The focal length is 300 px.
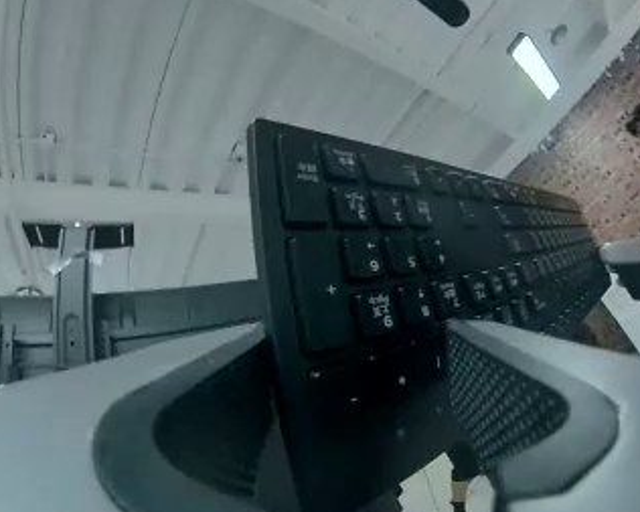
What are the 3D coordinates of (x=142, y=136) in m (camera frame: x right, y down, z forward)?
(-1.080, -0.659, 1.632)

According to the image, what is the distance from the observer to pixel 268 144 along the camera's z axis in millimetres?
98

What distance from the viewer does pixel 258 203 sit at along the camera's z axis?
0.096 meters

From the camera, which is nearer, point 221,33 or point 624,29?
point 221,33

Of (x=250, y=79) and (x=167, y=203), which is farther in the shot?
(x=167, y=203)

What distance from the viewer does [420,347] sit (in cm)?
10.9

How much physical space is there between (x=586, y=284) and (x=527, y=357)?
197 millimetres

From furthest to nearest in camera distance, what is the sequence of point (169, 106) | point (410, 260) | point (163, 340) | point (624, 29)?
point (624, 29), point (169, 106), point (163, 340), point (410, 260)

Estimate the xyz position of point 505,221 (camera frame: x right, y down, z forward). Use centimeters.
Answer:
(9.2, -1.4, 13.5)

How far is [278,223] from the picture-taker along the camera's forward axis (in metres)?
0.097

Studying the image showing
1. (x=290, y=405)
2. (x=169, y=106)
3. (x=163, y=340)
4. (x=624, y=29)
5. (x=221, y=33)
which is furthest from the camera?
(x=624, y=29)

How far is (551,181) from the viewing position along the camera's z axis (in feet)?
9.026

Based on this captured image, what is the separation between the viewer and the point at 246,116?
178.0 cm

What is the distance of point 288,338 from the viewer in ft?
0.300

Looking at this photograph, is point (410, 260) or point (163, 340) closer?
point (410, 260)

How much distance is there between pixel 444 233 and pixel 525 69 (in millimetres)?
2495

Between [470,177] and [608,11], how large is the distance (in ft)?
13.128

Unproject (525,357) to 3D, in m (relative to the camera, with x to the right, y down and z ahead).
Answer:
(0.050, 0.028, 0.067)

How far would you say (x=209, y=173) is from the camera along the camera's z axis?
2.092 meters

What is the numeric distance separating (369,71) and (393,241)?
2.087 metres

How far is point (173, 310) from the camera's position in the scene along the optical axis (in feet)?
2.381

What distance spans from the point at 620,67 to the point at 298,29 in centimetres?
358.9

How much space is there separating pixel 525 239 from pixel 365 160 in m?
0.103
